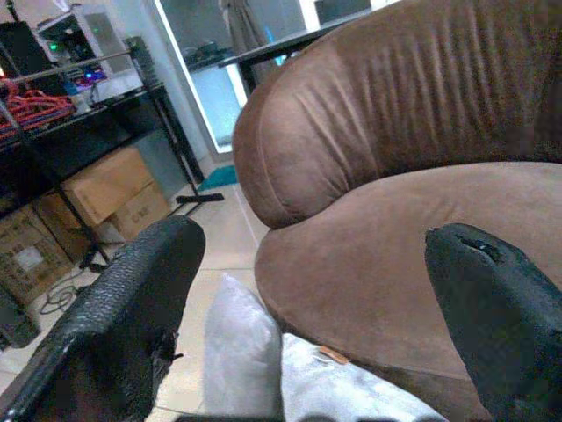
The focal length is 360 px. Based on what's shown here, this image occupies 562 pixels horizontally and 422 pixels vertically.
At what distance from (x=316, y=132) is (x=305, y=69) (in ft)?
0.51

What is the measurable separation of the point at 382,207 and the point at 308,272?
8.08 inches

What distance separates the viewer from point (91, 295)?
0.205 feet

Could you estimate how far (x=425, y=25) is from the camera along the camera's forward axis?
2.524 ft

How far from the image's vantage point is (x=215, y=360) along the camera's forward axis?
63.9cm

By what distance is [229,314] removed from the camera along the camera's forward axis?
645 millimetres

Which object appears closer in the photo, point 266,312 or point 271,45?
point 266,312

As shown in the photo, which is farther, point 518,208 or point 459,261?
point 518,208

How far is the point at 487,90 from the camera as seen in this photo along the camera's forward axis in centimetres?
72.0

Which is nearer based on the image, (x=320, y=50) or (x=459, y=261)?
(x=459, y=261)

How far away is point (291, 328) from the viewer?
576mm

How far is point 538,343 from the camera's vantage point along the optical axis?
0.194ft

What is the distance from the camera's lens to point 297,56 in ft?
2.80

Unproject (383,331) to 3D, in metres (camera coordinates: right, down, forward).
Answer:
(0.133, 0.164, 0.477)

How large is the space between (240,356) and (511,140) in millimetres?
677

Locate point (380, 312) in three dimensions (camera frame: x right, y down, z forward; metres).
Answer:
(0.134, 0.142, 0.492)

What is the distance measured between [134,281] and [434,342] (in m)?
0.46

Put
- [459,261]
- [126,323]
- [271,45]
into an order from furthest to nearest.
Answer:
[271,45]
[459,261]
[126,323]

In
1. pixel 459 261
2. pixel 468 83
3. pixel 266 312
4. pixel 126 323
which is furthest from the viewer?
pixel 468 83

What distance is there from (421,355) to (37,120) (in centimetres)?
158.7

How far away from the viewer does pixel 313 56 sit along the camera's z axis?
836 millimetres

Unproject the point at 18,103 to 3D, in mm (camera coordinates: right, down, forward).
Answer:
(-1018, -405, 1365)

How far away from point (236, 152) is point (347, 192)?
10.99 inches
